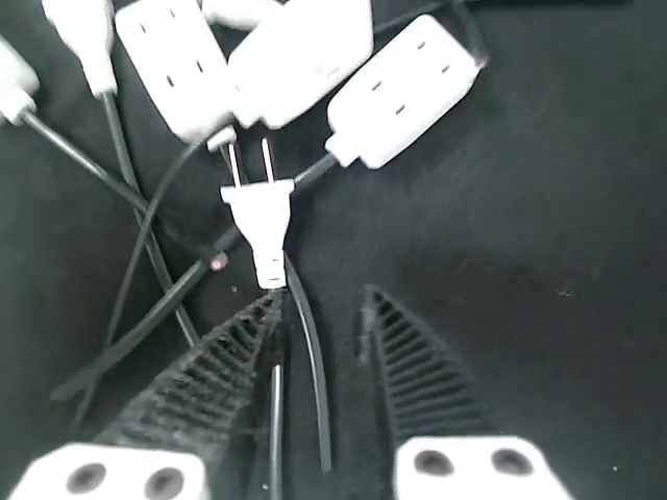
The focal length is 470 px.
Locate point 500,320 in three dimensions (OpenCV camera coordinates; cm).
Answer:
(6.3, 2.8, 17.2)

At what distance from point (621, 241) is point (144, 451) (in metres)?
0.167

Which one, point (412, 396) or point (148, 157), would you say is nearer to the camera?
point (412, 396)

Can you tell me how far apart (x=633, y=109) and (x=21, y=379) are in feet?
0.829

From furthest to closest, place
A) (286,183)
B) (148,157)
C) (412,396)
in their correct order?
1. (148,157)
2. (286,183)
3. (412,396)

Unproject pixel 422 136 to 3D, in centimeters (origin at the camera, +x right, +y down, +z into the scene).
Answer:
(3.6, -4.0, 17.9)

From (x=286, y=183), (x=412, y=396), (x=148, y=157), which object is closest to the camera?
(x=412, y=396)

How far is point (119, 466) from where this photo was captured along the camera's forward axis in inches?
2.94

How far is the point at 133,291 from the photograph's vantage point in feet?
0.603

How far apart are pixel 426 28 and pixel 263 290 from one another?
4.34 inches

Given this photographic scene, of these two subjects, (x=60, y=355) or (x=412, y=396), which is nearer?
(x=412, y=396)

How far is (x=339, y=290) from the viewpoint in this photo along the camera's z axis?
0.582 feet

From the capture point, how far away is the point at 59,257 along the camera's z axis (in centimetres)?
18.7

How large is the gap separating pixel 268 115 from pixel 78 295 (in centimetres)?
10.2

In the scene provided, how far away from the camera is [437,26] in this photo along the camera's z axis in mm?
164

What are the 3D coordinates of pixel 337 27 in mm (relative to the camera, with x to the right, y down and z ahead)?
(3, -73, 160)

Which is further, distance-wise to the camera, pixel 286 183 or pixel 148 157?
pixel 148 157

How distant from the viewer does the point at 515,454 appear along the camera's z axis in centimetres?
7.8

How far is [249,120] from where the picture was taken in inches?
6.50

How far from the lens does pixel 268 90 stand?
161 mm

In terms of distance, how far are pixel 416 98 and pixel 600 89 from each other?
0.071 m

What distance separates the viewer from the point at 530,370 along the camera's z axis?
17.0 centimetres

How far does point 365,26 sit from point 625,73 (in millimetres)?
98
